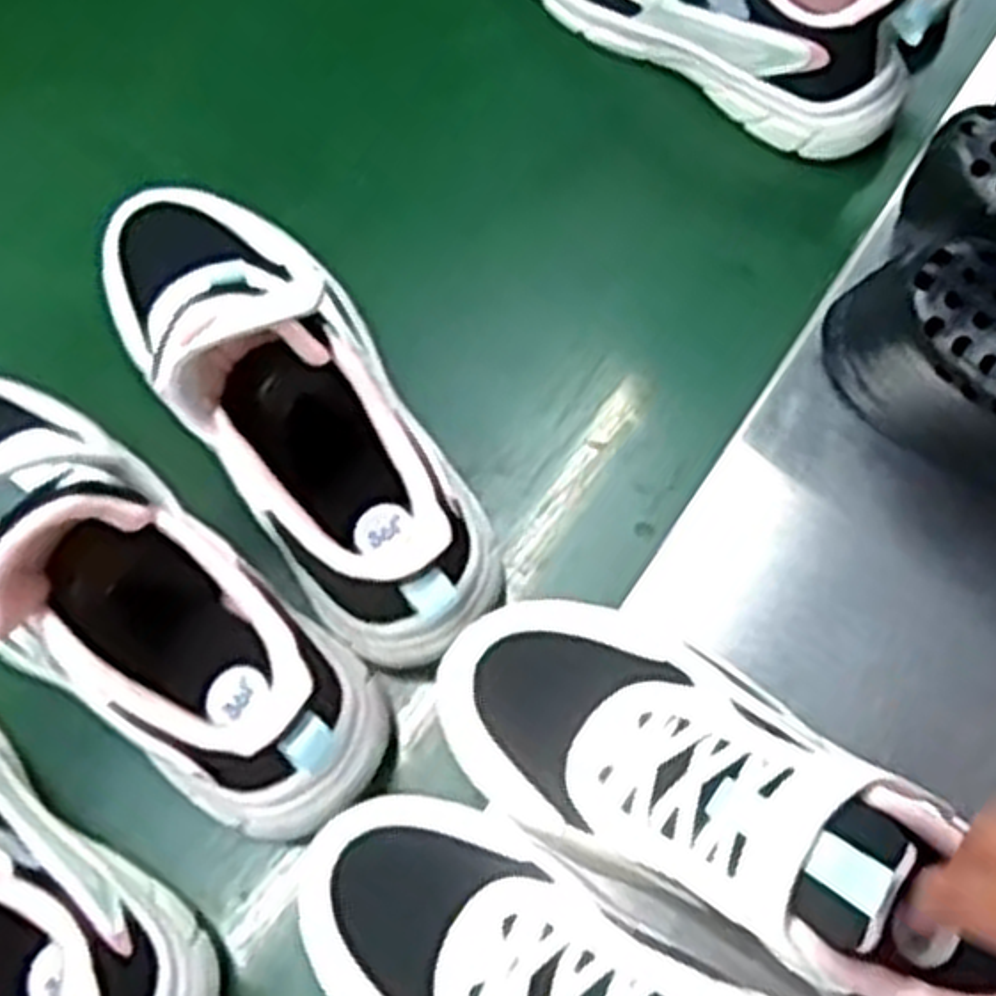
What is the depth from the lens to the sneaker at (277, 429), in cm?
57.6
